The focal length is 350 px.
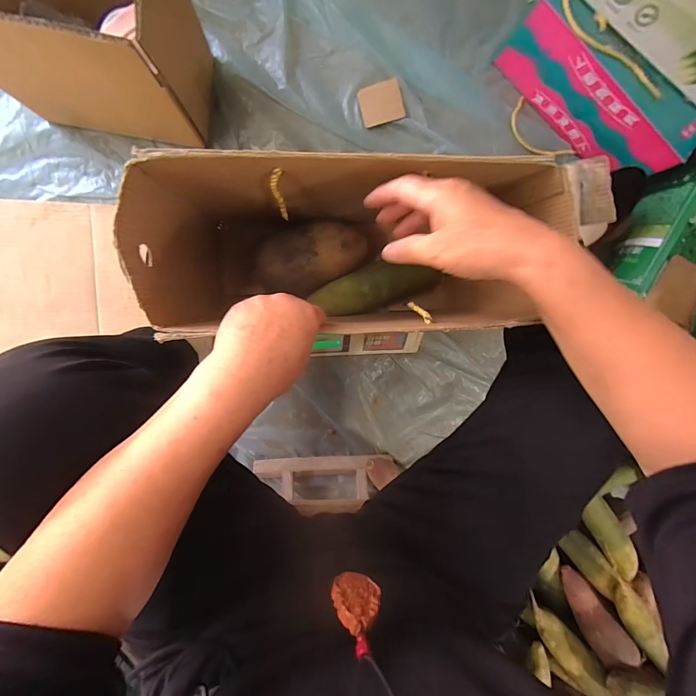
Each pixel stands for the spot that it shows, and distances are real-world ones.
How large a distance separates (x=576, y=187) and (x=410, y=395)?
1.515 feet

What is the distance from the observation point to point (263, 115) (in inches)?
23.83

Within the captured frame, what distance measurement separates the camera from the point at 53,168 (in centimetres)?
59.0

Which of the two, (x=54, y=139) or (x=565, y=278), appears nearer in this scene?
(x=565, y=278)

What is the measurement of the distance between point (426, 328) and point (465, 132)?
0.54 metres

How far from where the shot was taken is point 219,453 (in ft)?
0.76

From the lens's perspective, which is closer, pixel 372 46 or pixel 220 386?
pixel 220 386

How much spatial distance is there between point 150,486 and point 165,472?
0.01m

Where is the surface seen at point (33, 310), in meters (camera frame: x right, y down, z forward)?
(-0.538, -0.064, 0.606)

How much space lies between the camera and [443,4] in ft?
2.07

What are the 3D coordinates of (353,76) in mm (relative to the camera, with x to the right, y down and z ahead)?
(10, -471, 613)

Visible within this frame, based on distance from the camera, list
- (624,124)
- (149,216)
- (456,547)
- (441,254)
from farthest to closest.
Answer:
(624,124)
(456,547)
(149,216)
(441,254)

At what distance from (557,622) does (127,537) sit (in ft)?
2.71

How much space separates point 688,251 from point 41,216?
3.569 feet

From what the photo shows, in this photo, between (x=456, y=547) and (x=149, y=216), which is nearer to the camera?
(x=149, y=216)

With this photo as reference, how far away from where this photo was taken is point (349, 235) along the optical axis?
1.575ft

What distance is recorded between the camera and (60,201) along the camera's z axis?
598mm

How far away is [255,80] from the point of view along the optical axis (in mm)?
599

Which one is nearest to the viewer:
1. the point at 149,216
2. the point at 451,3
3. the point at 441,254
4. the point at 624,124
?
the point at 441,254

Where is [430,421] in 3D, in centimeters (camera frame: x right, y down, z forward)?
(16.6, 14.7, 71.2)

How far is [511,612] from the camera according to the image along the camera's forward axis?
37.1cm

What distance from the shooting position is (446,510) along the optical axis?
1.332 ft

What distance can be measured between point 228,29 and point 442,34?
37.5cm
